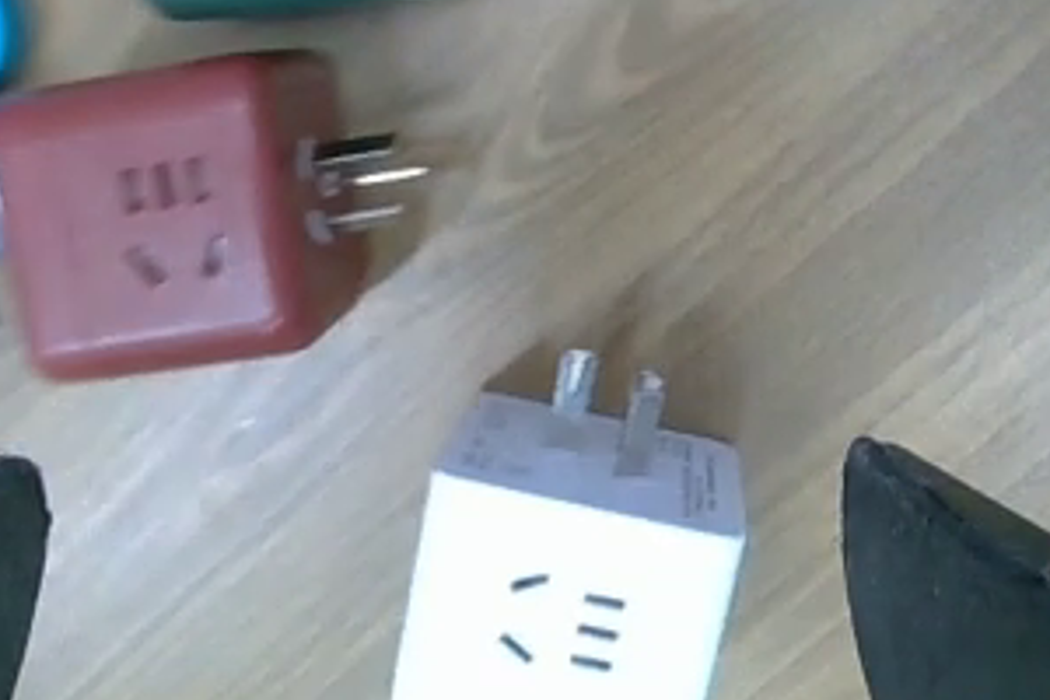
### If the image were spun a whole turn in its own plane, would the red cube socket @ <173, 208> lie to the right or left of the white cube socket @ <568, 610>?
Left.

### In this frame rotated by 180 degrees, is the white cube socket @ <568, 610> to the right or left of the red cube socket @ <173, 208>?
Left.

